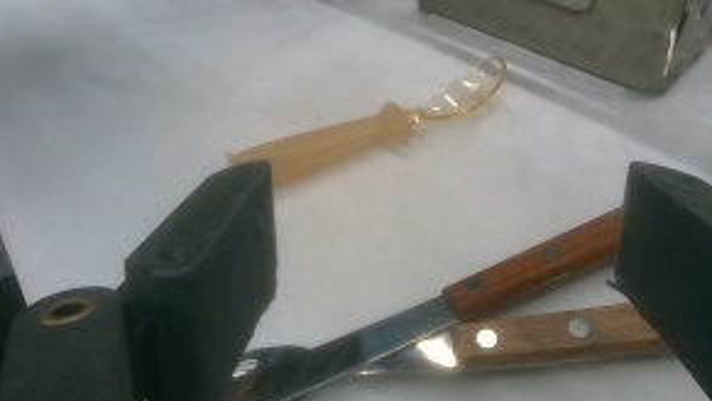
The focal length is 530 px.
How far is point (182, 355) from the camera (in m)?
0.067
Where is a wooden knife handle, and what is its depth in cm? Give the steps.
Pixel: (576, 253)
Opposite edges: (531, 250), (549, 290)
Size in pixels = sqrt((549 - 531)^2 + (290 - 250)^2) = 44 px
Physical size: about 1.4 cm
Depth = focal length * physical size / size in pixels = 530 * 1.4 / 44 = 16.9 cm
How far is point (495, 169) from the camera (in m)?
0.218
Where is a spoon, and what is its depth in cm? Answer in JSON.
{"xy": [307, 150], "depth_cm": 23.2}
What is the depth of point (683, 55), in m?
0.227
